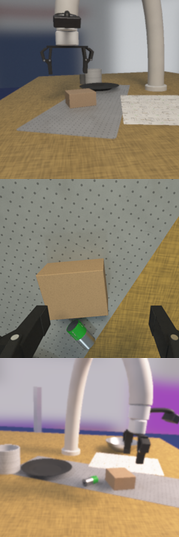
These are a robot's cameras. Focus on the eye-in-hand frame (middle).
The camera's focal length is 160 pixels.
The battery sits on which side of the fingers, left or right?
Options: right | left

left

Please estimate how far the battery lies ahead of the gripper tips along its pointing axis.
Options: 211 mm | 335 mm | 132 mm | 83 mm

83 mm

